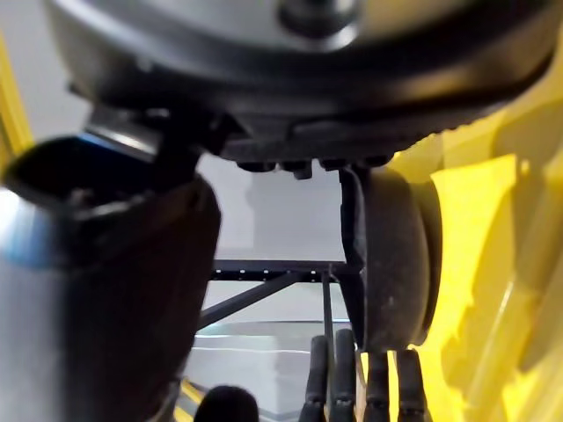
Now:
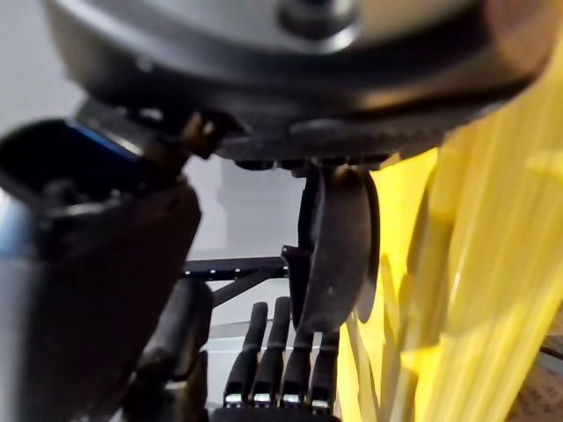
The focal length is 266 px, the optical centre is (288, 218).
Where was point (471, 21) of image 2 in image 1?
on the gripper
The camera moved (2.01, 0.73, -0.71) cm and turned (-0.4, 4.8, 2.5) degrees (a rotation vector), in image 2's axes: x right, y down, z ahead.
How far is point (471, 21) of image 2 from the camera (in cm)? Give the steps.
Match in image 1: it moves with the camera, so can't triangulate
Depth: about 4.2 cm
